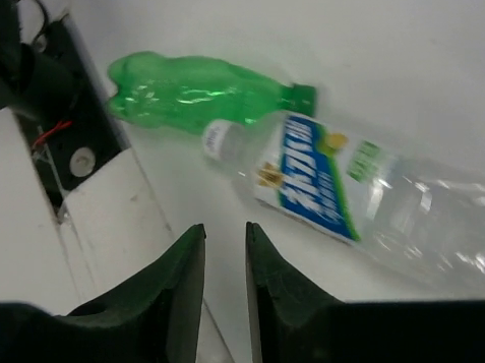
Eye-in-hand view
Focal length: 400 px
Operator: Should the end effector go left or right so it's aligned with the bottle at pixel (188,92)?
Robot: Left
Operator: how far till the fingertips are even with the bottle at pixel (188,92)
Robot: 161 millimeters
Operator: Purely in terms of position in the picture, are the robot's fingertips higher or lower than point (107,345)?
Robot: Higher
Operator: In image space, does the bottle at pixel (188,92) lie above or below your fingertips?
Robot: Above
